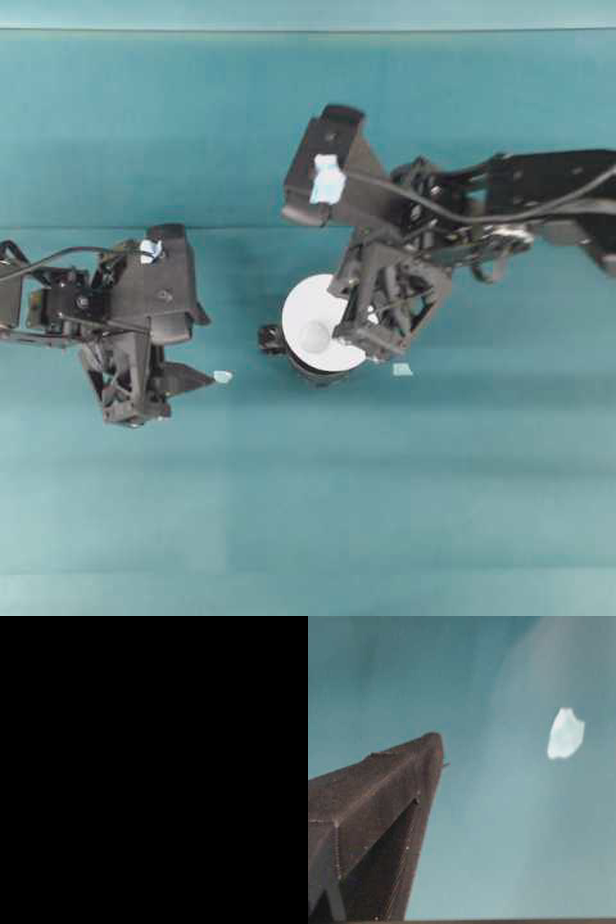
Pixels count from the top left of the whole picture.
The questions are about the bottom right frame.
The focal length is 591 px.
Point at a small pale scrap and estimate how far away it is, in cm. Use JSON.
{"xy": [564, 734], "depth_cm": 20.8}
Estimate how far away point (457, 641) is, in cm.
21.1
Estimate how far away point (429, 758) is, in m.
0.147
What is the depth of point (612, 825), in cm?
20.4
